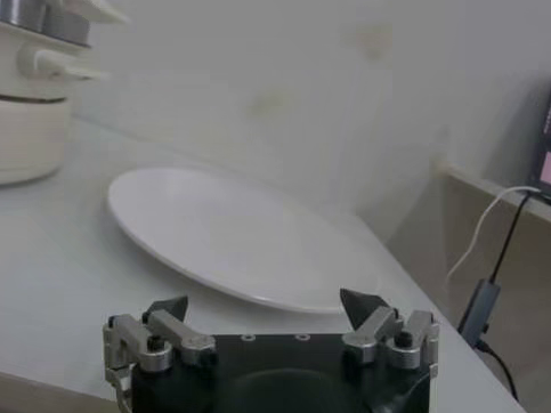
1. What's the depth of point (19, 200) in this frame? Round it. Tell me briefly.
Somewhere near 35 cm.
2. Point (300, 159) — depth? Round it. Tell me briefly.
About 77 cm from the camera.
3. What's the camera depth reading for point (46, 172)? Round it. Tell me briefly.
40 cm, roughly.
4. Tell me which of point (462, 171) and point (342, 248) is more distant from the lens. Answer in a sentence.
The farther one is point (462, 171).
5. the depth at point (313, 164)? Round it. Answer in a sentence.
Point (313, 164) sits about 78 cm away.
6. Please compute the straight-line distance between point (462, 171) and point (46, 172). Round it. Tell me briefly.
Approximately 75 cm.
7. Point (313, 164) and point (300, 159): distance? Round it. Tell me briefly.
Roughly 3 cm.
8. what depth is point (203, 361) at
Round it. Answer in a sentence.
I'd say 14 cm.
